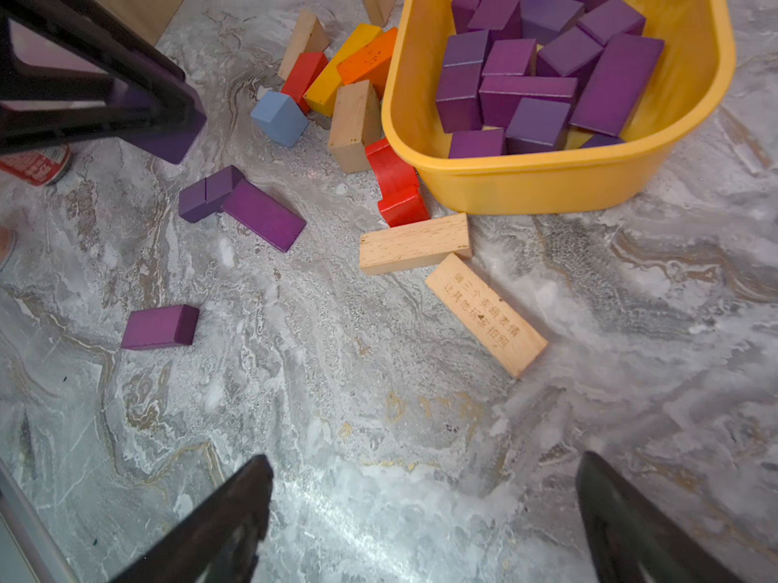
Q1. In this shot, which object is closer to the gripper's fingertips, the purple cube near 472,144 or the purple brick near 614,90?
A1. purple cube

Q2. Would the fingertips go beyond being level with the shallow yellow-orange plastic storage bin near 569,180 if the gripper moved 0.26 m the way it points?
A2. Yes.

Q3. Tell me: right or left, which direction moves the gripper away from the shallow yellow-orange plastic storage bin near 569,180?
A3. left

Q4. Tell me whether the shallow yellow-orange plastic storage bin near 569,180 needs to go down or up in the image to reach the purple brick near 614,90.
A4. up

